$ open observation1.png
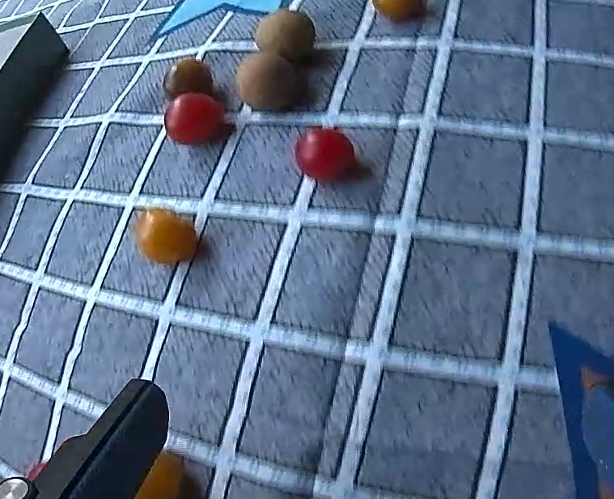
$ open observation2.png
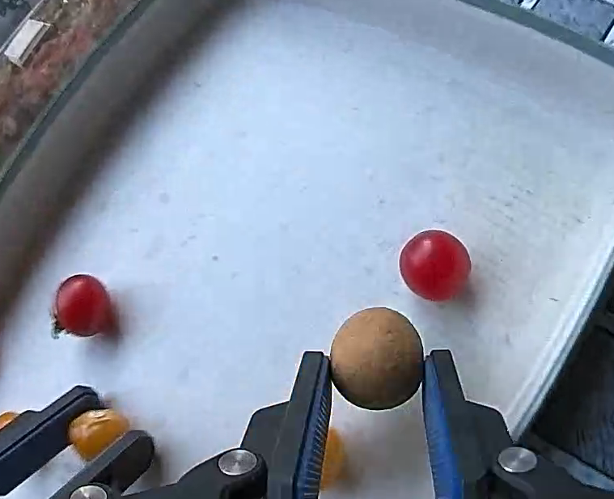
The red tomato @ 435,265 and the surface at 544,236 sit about 3.9 centimeters from each other.
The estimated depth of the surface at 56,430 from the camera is 14.8 centimeters.
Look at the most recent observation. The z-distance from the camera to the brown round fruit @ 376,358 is 11.2 centimeters.
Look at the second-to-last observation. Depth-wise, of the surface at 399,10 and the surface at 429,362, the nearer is the surface at 429,362.
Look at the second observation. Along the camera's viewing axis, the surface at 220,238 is 17.7 centimeters out.
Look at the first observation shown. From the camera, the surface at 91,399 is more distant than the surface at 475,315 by 2.9 centimeters.
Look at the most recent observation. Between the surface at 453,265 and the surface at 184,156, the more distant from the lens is the surface at 184,156.
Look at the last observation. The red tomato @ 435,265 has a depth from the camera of 13.4 centimeters.
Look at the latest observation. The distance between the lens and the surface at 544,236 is 14.1 centimeters.
